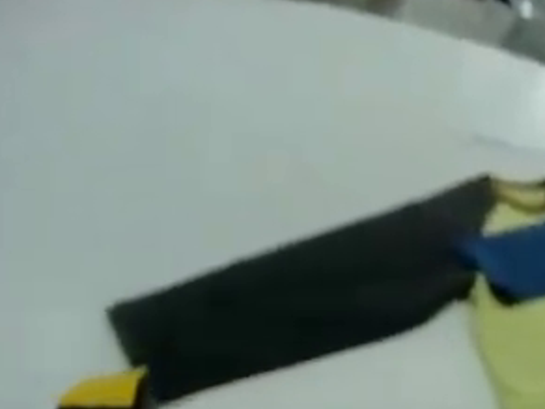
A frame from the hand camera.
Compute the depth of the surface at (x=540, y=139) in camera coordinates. 61.2 centimetres
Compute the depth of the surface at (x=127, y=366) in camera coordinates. 25.5 centimetres
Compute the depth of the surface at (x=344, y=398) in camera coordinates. 25.5 centimetres
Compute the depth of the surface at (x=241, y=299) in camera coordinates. 30.8 centimetres
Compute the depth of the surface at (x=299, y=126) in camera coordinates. 50.3 centimetres
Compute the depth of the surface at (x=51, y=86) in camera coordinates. 51.0 centimetres
